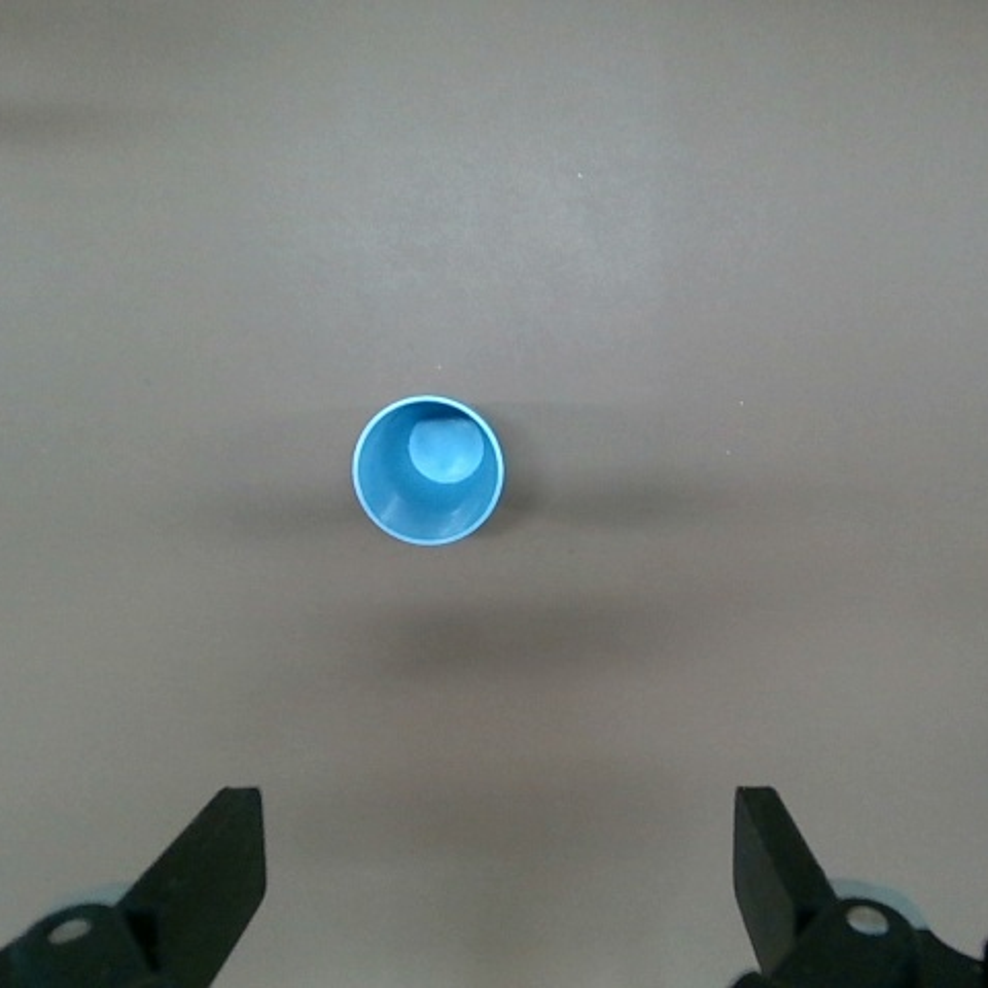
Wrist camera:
In the left-right direction, how far is the blue cup near column 429, row 462 from the fingers in centimetres?
Probably 7.0 centimeters left.
In the direction the gripper is pointing, how far off is the blue cup near column 429, row 462 in centimetres?
The blue cup near column 429, row 462: 35.9 centimeters.
Looking through the wrist camera, do I go up or down to face the blue cup near column 429, row 462 head-on?
That's a move up.
